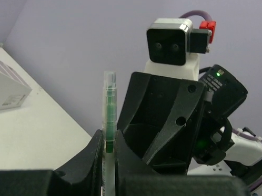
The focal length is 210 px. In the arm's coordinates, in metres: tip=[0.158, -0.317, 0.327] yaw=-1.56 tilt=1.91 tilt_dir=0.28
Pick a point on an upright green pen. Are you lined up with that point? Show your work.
Upright green pen: pixel (109, 121)
Spot straight below the gripper: (108, 145)
Error right in the image ≈ -0.011 m
Error up in the image ≈ -0.001 m
Image right, in the arm's axes = (cos(yaw), sin(yaw)) = (cos(-1.56), sin(-1.56)) = (0.011, -1.000)
Image up, in the arm's axes = (-sin(yaw), cos(yaw)) = (1.000, 0.011)
Move = error right × image right + error up × image up = -0.011 × (0.011, -1.000) + (-0.001) × (1.000, 0.011) = (-0.001, 0.011) m
Goal = tip + move = (0.158, -0.317) + (-0.001, 0.011) = (0.157, -0.306) m
Distance to move = √((-0.001)² + 0.011²) = 0.011 m
Lined up (within 0.02 m)? 0.011 < 0.02, so yes
